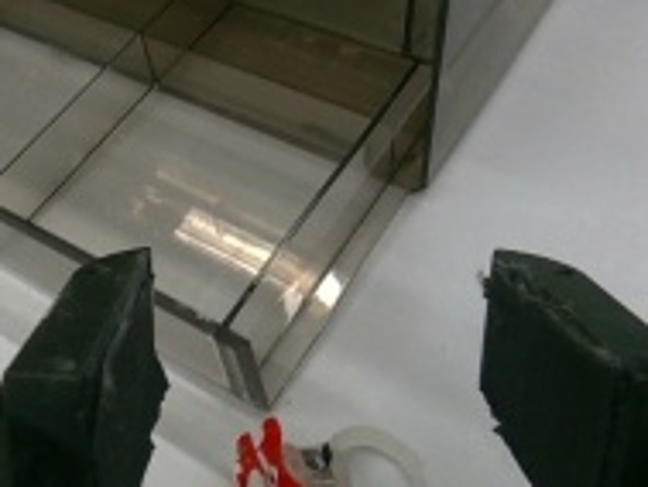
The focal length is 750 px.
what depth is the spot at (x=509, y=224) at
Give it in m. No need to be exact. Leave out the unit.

0.18

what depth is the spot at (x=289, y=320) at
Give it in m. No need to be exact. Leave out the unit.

0.15

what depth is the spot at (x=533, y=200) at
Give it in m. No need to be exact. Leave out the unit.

0.18

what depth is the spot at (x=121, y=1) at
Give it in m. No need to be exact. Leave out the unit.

0.19

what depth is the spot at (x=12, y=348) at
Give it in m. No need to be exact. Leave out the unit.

0.16

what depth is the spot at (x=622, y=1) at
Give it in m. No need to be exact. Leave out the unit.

0.22

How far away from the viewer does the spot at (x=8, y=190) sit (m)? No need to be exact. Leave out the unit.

0.18

